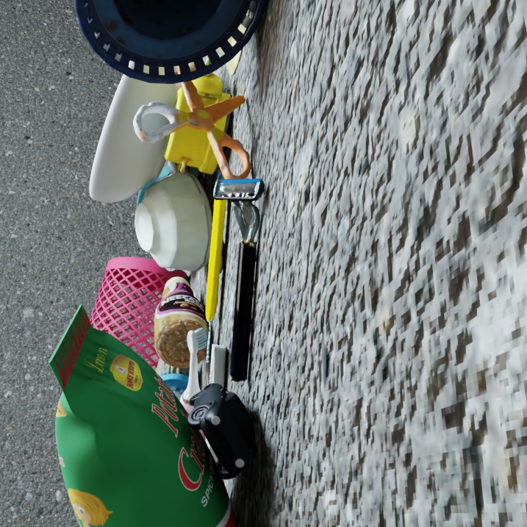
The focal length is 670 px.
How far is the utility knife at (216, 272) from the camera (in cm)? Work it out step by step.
Edges: (221, 199), (212, 330)
Physical size across the line of sight ≈ 12.6 cm
Apparent size = √((221 − 212)² + (330 − 199)²) = 131 px
Depth = focal length × physical size / apparent size = 670 × 12.6 / 131 = 64.4 cm
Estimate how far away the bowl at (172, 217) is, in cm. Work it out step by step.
Edges: (173, 173), (173, 270)
Physical size across the line of sight ≈ 11.1 cm
Apparent size = 270 − 173 = 97 px
Depth = focal length × physical size / apparent size = 670 × 11.1 / 97 = 76.7 cm
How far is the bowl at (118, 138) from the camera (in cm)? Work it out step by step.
Edges: (134, 78), (112, 202)
Physical size across the line of sight ≈ 14.2 cm
Apparent size = √((134 − 112)² + (202 − 78)²) = 126 px
Depth = focal length × physical size / apparent size = 670 × 14.2 / 126 = 75.5 cm
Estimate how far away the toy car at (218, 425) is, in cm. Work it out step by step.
Edges: (203, 388), (246, 467)
Physical size across the line of sight ≈ 5.9 cm
Apparent size = √((246 − 203)² + (467 − 388)²) = 90 px
Depth = focal length × physical size / apparent size = 670 × 5.9 / 90 = 43.9 cm
